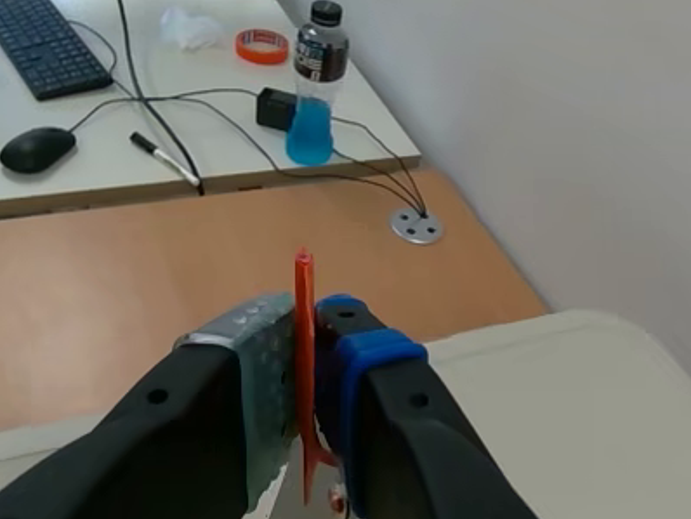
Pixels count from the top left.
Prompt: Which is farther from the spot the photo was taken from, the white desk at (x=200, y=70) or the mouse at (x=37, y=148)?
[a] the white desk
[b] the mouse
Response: a

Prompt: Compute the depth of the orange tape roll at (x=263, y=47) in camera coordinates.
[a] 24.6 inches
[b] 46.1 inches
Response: b

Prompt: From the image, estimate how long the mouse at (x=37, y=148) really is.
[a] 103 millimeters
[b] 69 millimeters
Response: a

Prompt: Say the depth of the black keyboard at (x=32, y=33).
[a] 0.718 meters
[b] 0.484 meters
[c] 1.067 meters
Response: c

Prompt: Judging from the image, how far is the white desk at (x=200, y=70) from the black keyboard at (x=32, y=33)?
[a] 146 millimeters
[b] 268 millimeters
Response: b

